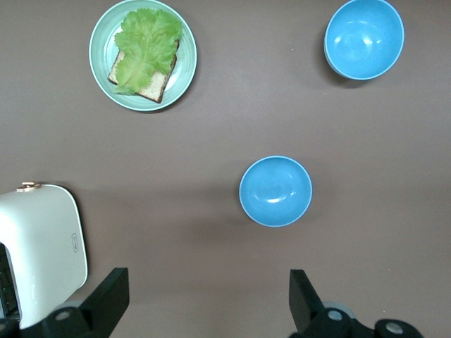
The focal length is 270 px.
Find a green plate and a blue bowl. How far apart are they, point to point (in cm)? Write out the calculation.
Green plate: pixel (103, 51), depth ≈ 50.8 cm
Blue bowl: pixel (363, 39), depth ≈ 50.1 cm
Difference in the image plane ≈ 48.5 cm
Depth difference = 50.8 - 50.1 = 0.7 cm
Distance = √(difference in the image plane² + depth difference²) = √(48.5² + 0.7²) = 48.5 cm
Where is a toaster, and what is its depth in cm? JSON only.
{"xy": [43, 253], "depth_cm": 44.2}
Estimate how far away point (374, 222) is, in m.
0.56
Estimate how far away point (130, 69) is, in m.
0.49
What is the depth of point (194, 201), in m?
0.56
